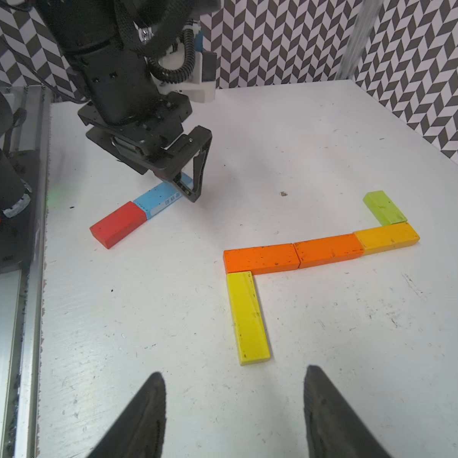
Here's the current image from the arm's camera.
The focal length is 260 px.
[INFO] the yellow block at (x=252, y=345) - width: 1.2 inches
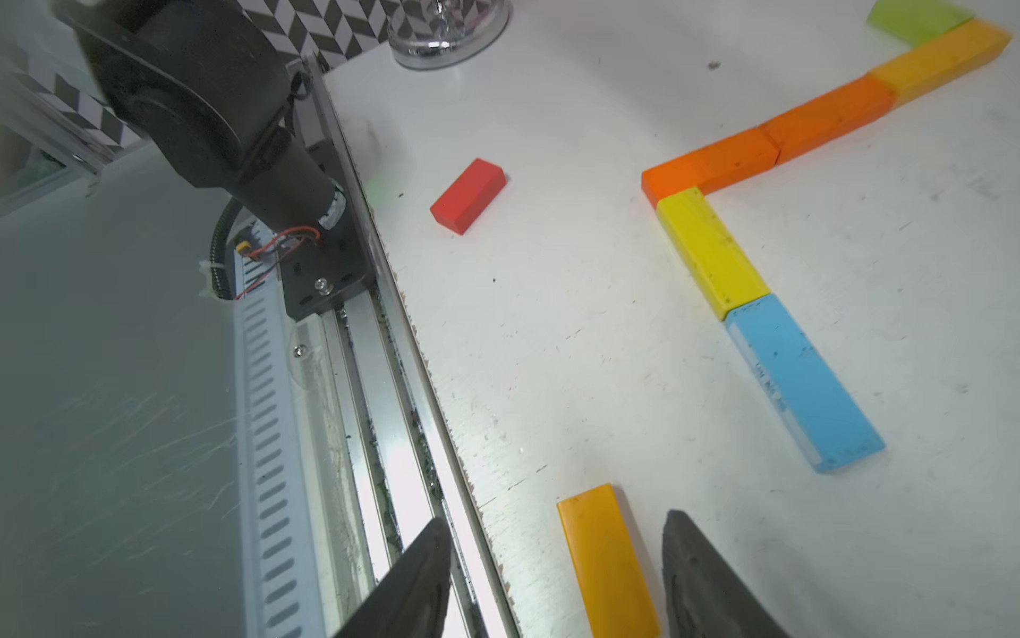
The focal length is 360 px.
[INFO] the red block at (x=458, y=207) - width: 1.3 inches
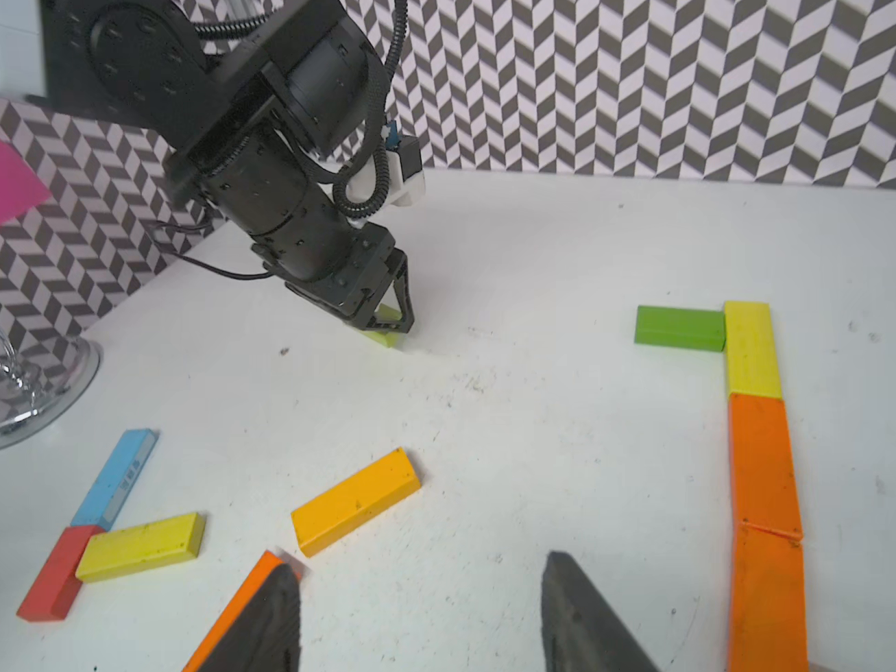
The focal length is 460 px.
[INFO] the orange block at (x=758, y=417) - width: 1.4 inches
